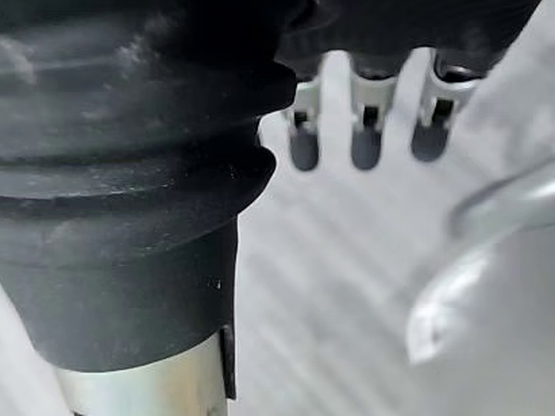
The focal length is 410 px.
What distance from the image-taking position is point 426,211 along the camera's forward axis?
1.819 feet

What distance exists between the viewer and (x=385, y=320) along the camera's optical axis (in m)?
0.58

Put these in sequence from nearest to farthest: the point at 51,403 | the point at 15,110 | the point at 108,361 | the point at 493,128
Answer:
the point at 15,110
the point at 108,361
the point at 493,128
the point at 51,403

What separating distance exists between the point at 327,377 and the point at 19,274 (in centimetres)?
62.7

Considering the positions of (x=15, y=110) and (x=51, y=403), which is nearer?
(x=15, y=110)

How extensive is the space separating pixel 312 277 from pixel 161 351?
1.864 feet

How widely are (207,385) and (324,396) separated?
2.017 feet

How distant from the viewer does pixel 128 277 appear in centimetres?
6.0

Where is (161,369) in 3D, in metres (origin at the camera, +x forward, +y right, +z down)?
(0.069, -0.019, 0.027)

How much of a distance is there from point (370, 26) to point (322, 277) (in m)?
0.56

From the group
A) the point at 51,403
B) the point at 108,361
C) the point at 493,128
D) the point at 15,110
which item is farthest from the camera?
the point at 51,403

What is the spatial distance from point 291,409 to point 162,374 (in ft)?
2.14

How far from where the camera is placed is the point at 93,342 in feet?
0.21

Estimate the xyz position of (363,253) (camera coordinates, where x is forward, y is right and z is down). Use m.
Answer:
(0.592, 0.128, 0.068)

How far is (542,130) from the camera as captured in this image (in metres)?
0.49

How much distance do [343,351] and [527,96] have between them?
1.433 feet

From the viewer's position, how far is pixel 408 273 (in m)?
0.57

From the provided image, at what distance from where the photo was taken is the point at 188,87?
1.91 inches

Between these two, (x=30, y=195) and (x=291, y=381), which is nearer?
(x=30, y=195)

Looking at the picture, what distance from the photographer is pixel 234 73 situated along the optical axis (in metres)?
0.05

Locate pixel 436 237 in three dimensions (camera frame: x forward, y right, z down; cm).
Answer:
(55.0, 22.2, 4.1)

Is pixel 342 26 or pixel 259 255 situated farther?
pixel 259 255

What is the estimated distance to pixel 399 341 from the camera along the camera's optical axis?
57.8 cm
